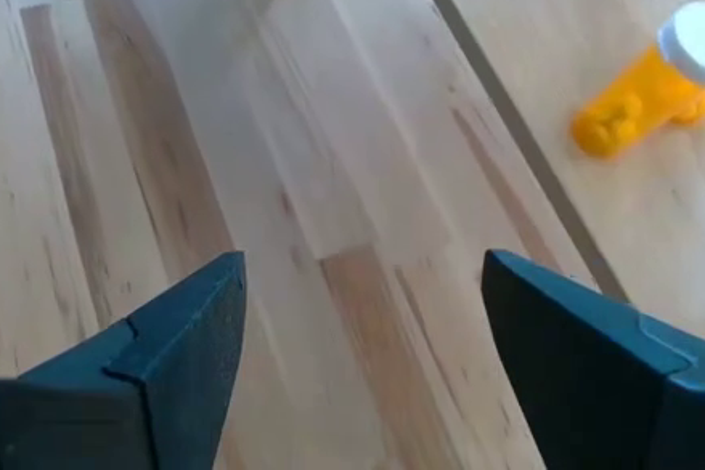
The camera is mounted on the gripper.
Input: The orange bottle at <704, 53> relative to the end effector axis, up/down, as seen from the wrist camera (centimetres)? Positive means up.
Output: 3.8
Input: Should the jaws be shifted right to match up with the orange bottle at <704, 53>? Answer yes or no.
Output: Yes.
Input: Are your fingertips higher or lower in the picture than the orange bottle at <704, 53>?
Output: Lower.
